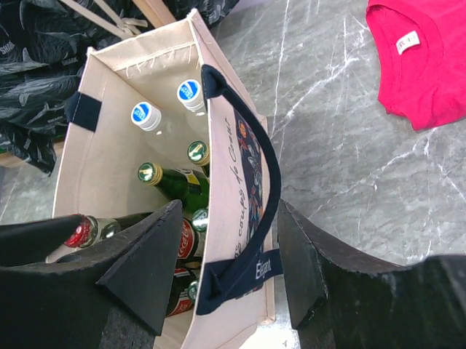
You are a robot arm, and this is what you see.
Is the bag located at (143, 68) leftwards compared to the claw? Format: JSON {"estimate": true}
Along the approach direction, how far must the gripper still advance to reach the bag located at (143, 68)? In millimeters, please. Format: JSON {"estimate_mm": 234}
